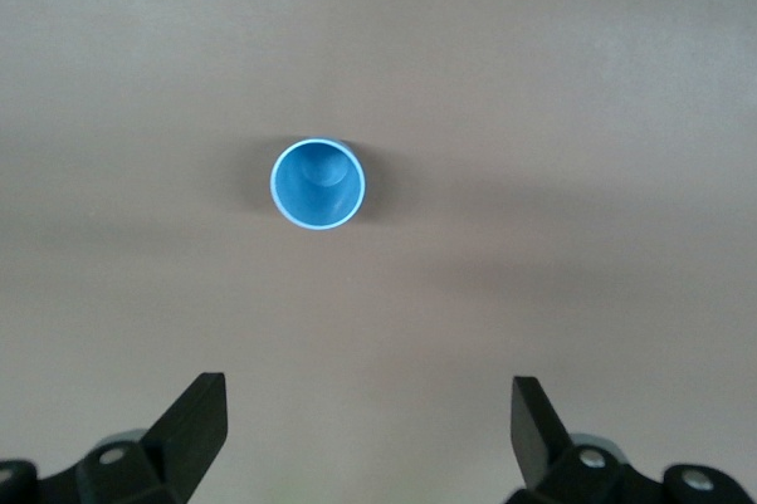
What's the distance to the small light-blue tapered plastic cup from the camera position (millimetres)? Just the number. 510
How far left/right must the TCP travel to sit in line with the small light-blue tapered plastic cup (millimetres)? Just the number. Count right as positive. -78
